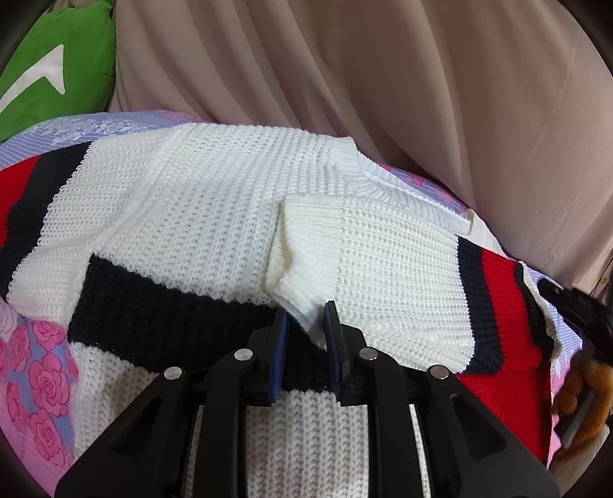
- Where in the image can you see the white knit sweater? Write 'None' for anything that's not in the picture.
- (183,215)
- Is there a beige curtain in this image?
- yes
